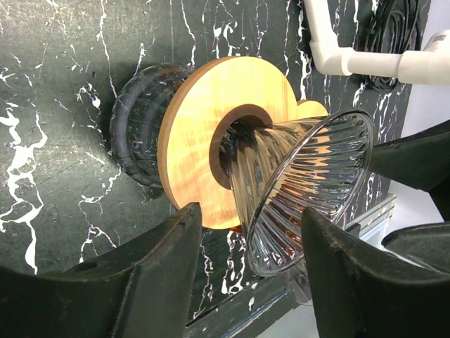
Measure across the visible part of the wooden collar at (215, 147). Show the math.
True size: about 11.4 cm
Edges: (172, 203), (277, 69)
Size in the image = sqrt((277 - 172)^2 + (203 - 69)^2) = 170 px
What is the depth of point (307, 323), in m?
0.662
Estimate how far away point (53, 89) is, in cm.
21.2
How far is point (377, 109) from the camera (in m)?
0.585
